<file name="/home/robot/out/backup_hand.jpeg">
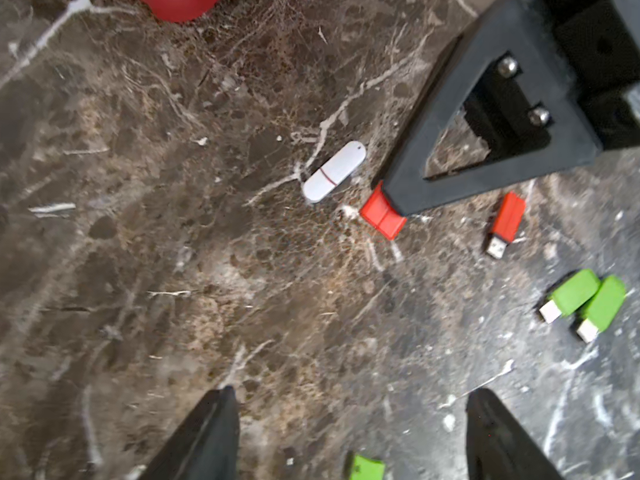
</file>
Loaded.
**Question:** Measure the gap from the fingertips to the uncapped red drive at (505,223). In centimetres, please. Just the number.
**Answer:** 24.3

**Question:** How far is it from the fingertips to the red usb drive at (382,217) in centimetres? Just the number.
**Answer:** 7.3

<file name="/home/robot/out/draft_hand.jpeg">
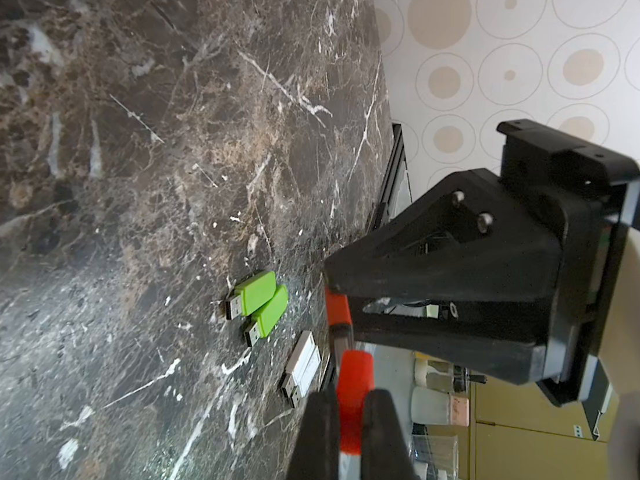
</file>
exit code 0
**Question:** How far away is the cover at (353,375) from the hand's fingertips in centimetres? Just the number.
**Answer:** 0.8

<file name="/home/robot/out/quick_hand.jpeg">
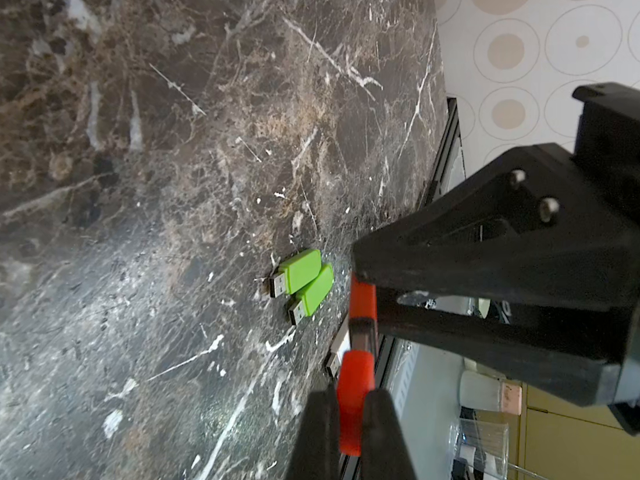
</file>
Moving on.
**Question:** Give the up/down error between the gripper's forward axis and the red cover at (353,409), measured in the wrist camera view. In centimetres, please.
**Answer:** up by 0.7

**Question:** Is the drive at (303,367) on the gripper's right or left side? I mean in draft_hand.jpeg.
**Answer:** left

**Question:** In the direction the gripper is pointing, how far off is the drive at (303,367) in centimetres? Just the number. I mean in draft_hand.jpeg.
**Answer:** 17.4

